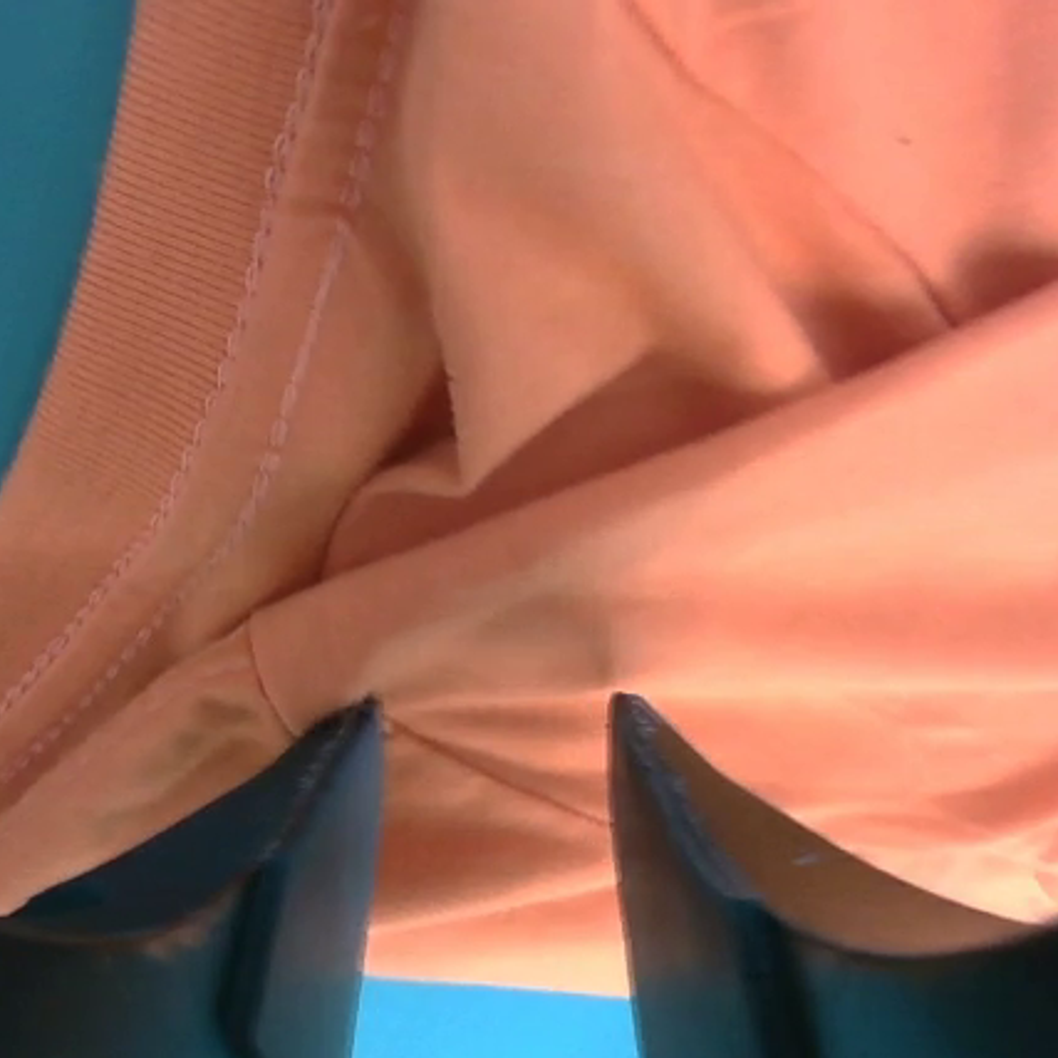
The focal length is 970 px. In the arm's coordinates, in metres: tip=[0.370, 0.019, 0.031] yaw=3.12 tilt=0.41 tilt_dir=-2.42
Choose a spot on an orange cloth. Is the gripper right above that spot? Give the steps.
Orange cloth: at (774, 370)
Spot straight below the gripper: (492, 720)
Offset right in the picture: about 0.035 m
Offset up in the picture: about 0.055 m
Picture right, in the arm's axes = (cos(yaw), sin(yaw)) = (cos(3.12), sin(3.12)) = (-1.000, 0.022)
Picture up, in the arm's axes = (-sin(yaw), cos(yaw)) = (-0.022, -1.000)
Move = offset right * picture right + offset up * picture up = 0.035 * (-1.000, 0.022) + 0.055 * (-0.022, -1.000) = (-0.036, -0.054) m
Goal = tip + move = (0.370, 0.019) + (-0.036, -0.054) = (0.334, -0.035) m
Distance to move = sqrt((-0.036)^2 + (-0.054)^2) = 0.065 m
Lined up (within 0.02 m)? 0.065 >= 0.02, so no
